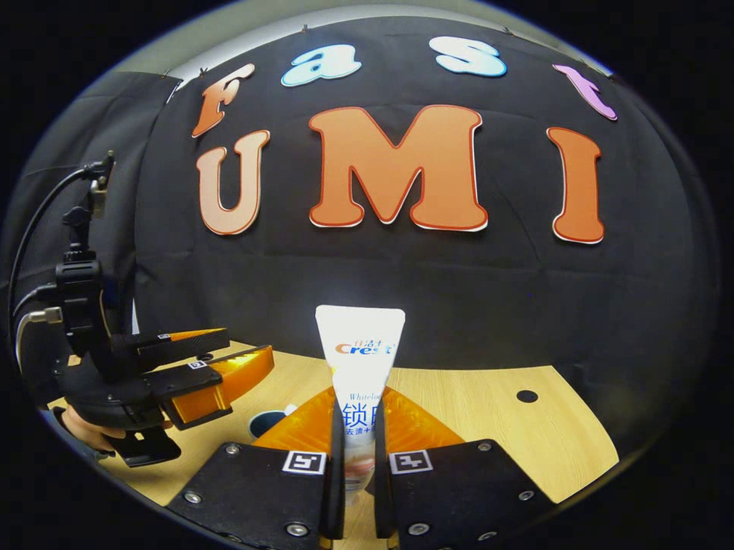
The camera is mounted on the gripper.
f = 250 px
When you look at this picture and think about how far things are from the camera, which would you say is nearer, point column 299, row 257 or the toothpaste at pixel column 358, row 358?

toothpaste at pixel column 358, row 358

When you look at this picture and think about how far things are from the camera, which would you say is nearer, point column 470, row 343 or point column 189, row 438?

point column 189, row 438

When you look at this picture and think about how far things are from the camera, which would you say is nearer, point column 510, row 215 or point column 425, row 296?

point column 510, row 215

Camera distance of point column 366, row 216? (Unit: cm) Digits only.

48.6

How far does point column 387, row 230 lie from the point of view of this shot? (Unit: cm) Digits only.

48.3

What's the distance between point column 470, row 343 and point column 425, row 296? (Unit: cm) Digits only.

17.4

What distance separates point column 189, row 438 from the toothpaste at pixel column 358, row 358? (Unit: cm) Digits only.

43.1

